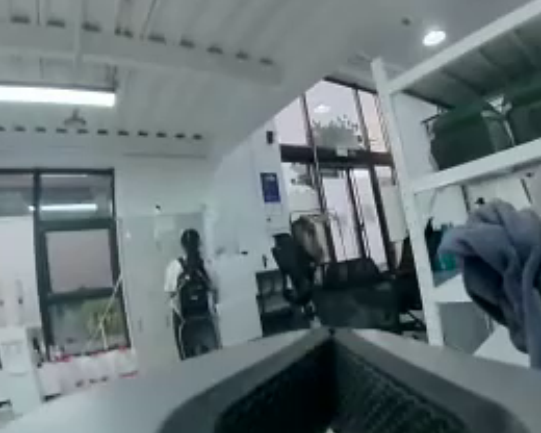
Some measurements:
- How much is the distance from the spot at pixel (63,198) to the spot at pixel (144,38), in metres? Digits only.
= 2.483
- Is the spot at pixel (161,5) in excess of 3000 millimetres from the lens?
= no
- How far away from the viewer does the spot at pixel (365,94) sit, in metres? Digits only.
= 7.010
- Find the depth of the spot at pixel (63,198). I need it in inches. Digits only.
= 142.9
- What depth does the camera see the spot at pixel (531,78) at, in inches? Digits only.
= 43.2
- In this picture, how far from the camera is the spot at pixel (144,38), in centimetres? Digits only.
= 208.1
